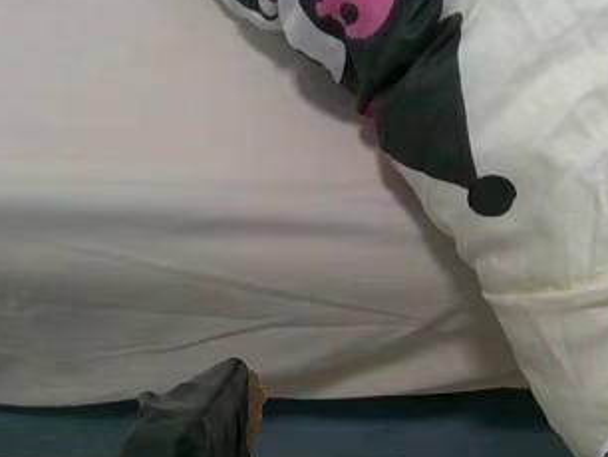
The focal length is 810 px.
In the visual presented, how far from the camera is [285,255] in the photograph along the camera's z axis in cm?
38.2

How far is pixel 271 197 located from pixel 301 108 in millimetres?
48

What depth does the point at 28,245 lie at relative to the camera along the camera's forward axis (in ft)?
1.27

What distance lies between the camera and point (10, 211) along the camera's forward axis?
37.9 cm

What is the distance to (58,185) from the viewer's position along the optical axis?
0.38 meters

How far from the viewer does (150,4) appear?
0.42 metres

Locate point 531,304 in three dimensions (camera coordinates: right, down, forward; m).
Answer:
(0.091, 0.031, 0.313)

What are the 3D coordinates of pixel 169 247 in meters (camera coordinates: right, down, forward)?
(-0.062, 0.010, 0.384)

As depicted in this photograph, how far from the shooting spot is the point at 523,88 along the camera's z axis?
0.953 feet

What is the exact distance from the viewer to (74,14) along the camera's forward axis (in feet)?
1.36

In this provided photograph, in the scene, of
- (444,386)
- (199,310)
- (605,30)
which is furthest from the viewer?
(444,386)

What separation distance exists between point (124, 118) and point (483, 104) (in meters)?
0.17

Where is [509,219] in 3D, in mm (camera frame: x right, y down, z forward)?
(79, -3, 304)

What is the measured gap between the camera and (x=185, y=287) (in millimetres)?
398

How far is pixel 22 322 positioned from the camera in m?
0.43

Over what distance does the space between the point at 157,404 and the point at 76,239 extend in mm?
307

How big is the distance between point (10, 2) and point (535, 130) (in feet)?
0.89

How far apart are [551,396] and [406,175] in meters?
0.11

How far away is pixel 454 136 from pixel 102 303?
0.668ft

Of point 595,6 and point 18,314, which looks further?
point 18,314

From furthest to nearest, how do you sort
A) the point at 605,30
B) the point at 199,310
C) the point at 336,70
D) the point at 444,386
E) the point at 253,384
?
the point at 444,386
the point at 199,310
the point at 336,70
the point at 605,30
the point at 253,384

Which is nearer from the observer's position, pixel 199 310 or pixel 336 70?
pixel 336 70

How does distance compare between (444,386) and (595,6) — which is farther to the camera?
(444,386)
